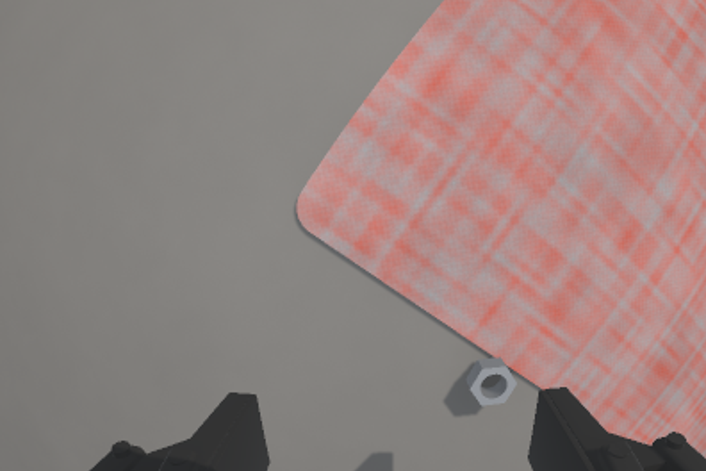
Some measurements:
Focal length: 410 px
<question>How far do I shift left or right to line up with the point at 466,389 in inches? No need to be exact. Tell me briefly.</question>
<answer>1 inch right, approximately.</answer>
<question>How far forward of the tool tip is the nut, along the tool axis in inches? No need to be exact. Tell me briefly.</question>
<answer>Around 2 inches forward.</answer>
<question>Depth reading at the point at 466,389 in inches? No need to be exact. Tell me briefly.</question>
<answer>The point at 466,389 sits about 6 inches away.</answer>
